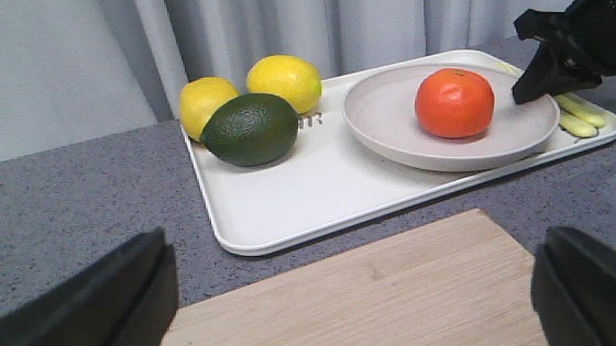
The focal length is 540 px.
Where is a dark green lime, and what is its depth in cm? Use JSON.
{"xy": [253, 130], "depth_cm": 46.0}
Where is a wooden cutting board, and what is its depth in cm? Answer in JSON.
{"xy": [411, 327], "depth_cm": 30.4}
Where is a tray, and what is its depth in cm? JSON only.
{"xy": [331, 185], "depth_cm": 45.9}
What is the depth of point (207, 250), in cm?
39.8
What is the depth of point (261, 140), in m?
0.463
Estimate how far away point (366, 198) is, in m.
0.438
